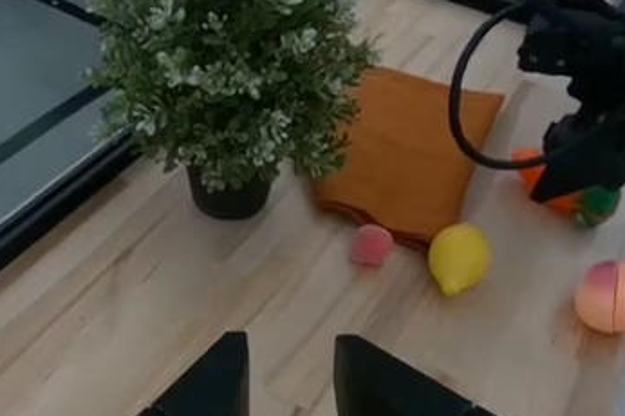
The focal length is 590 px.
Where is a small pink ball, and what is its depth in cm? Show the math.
Location: (616, 297)
Endpoints: (616, 263), (616, 331)
Span in pixels = 331 - 263 = 68 px
Actual span ≈ 4.8 cm
Depth = focal length · actual span / span in pixels = 590 · 4.8 / 68 = 41.6 cm
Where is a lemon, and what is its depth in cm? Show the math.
Location: (459, 250)
Endpoints: (444, 228), (473, 285)
Span in pixels = √((473 - 444)² + (285 - 228)²) = 64 px
Actual span ≈ 4.6 cm
Depth = focal length · actual span / span in pixels = 590 · 4.6 / 64 = 42.4 cm
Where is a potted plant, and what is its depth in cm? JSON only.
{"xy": [233, 62], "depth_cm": 33.8}
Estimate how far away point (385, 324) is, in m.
0.42
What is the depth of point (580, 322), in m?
0.43
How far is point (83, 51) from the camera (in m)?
2.24
